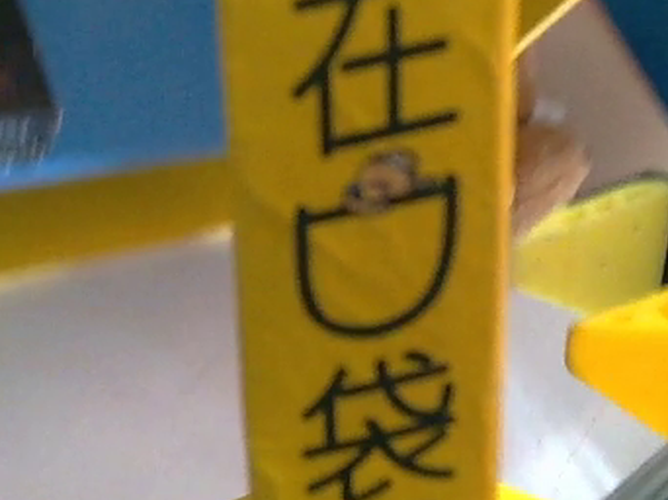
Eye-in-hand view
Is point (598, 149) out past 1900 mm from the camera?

no

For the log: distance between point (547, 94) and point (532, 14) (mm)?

416 mm

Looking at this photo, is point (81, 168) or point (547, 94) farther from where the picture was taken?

point (547, 94)

